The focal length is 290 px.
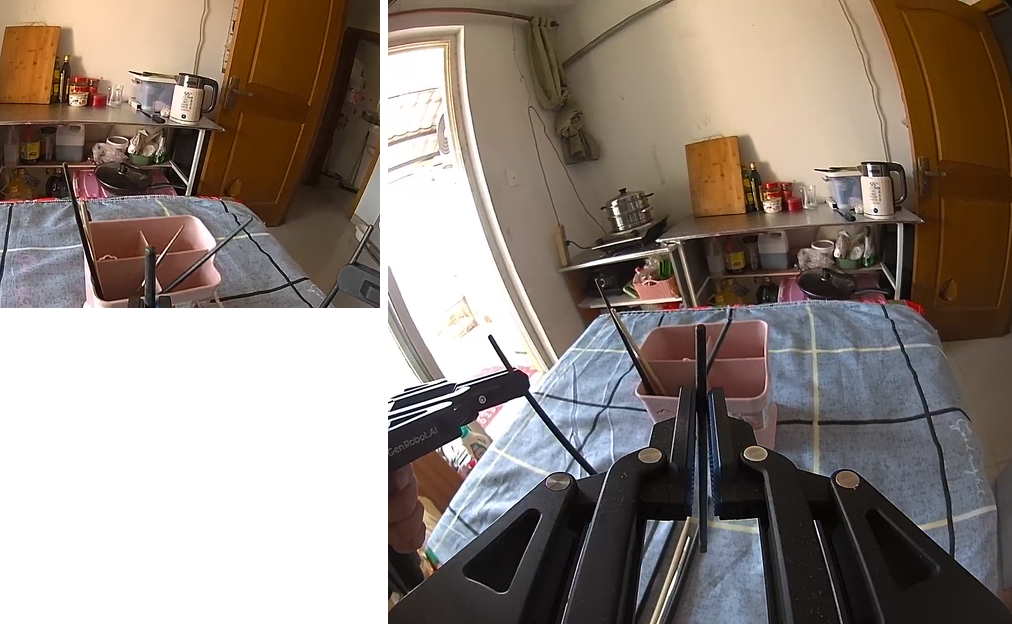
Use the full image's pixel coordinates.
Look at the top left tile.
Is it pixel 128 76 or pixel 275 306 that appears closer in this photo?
pixel 275 306

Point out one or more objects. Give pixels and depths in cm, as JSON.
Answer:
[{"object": "pink divided utensil holder", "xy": [117, 278], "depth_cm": 28.4}, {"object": "wooden door", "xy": [276, 91], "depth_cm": 162.4}]

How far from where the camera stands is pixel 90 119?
1205 millimetres

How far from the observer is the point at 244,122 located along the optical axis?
5.312ft

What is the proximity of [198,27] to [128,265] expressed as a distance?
5.482 ft

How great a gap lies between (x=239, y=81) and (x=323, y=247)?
4.715 feet

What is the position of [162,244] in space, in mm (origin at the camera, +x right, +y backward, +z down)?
(-35, -351, 114)

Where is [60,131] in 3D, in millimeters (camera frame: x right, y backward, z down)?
(-683, -1437, -149)

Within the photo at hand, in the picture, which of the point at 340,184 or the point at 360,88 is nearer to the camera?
the point at 360,88

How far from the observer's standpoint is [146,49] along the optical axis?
63.22 inches

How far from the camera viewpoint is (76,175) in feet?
4.955

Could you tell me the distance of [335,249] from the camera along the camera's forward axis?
2.048 m

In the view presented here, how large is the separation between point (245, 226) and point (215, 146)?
3.233ft

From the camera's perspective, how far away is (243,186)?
1810 mm

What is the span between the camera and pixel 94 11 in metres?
1.406

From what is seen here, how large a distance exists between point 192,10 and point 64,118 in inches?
40.53

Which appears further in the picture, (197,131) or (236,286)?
(197,131)

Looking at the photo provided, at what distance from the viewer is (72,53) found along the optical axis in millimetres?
1446
